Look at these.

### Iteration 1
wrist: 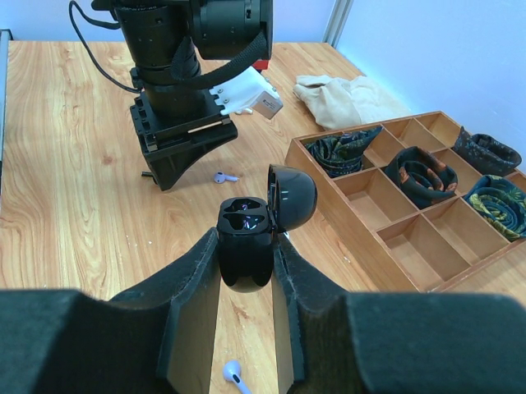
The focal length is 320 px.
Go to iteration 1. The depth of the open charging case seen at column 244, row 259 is 4.4 inches.

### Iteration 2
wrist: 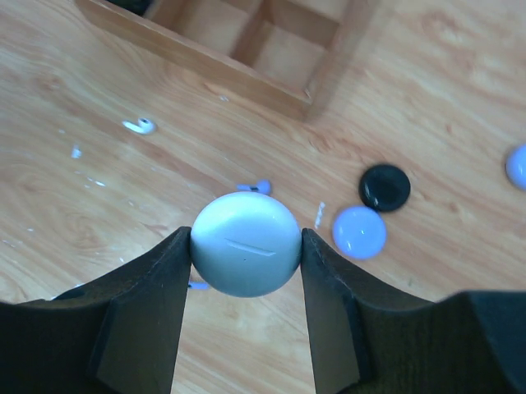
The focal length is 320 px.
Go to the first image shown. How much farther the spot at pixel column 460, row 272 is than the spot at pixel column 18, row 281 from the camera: 2.9 inches.
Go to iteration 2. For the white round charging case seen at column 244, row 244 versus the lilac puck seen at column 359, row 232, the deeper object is the lilac puck.
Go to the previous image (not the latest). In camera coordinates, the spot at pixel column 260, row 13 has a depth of 9.3 inches.
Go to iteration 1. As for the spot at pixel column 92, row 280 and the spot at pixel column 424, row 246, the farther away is the spot at pixel column 424, row 246.
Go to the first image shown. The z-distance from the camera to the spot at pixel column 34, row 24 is 23.1 inches.
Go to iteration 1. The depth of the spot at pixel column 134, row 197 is 15.3 inches.
